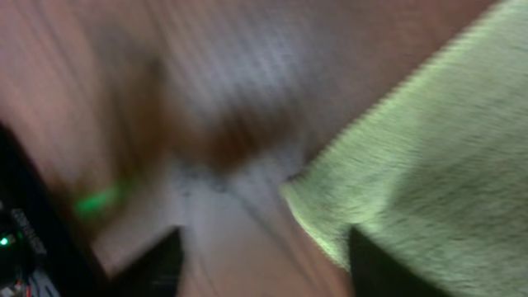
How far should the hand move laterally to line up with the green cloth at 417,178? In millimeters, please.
59 mm right
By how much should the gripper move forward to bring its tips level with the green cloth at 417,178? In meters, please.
0.015 m
